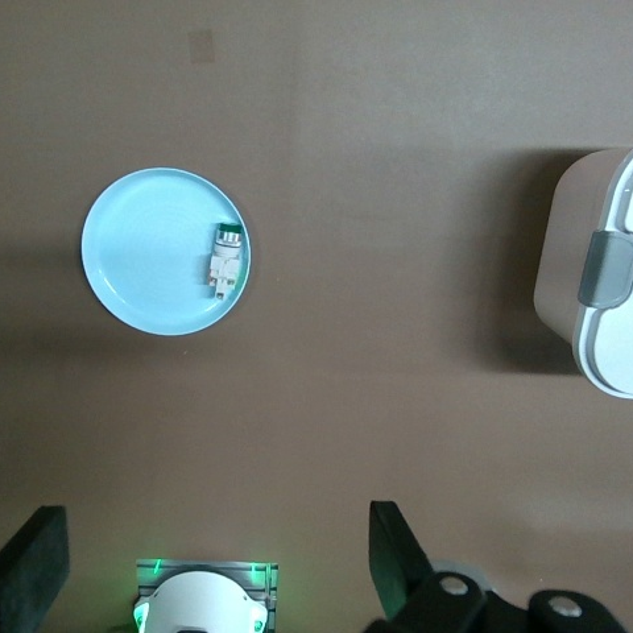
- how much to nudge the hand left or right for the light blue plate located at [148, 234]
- left by 10.7 cm
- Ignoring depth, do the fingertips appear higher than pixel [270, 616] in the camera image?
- yes
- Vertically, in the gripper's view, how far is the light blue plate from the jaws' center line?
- up by 12.4 cm
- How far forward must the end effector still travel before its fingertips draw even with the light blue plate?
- around 41.4 cm
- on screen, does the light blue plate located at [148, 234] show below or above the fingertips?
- above
